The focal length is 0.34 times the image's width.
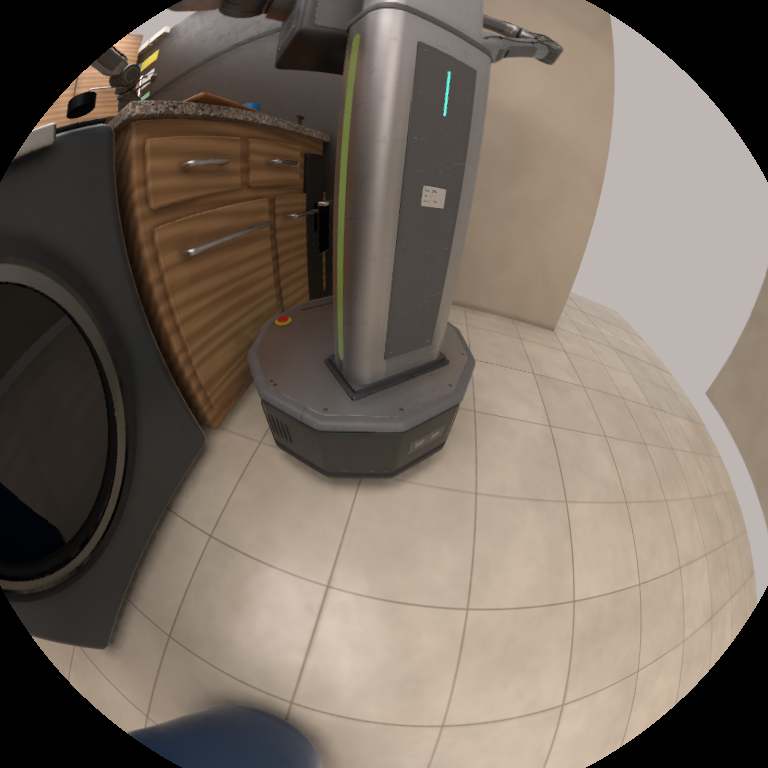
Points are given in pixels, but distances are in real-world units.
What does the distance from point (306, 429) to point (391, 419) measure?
16.2cm

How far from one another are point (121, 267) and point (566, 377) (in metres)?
1.592

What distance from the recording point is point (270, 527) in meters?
0.515

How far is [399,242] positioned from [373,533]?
23.08 inches

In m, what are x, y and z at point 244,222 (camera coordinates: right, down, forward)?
(-0.394, -0.456, 0.567)

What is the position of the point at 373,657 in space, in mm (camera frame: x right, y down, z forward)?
(-21, 549, 318)

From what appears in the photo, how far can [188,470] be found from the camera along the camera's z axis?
0.578m

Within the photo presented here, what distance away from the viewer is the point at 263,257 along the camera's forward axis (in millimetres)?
714

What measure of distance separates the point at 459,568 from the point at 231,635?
539 mm

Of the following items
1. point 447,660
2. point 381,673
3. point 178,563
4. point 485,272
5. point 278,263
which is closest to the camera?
point 381,673

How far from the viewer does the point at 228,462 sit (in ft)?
2.046

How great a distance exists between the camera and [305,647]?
1.044 ft

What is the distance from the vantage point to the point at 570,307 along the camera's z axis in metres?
1.873

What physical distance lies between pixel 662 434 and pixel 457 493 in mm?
1309

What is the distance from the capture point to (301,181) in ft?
2.509

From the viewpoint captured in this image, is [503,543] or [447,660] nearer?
[447,660]

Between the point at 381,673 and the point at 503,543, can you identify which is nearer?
the point at 381,673

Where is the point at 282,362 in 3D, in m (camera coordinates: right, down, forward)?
(-0.228, -0.048, 0.557)

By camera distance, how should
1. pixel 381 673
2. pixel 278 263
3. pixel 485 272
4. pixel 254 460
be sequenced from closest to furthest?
pixel 381 673, pixel 254 460, pixel 278 263, pixel 485 272

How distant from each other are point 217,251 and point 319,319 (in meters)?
0.348

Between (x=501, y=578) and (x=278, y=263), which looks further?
(x=278, y=263)

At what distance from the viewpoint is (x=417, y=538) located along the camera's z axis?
1.753 feet

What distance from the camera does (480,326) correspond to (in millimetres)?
1316
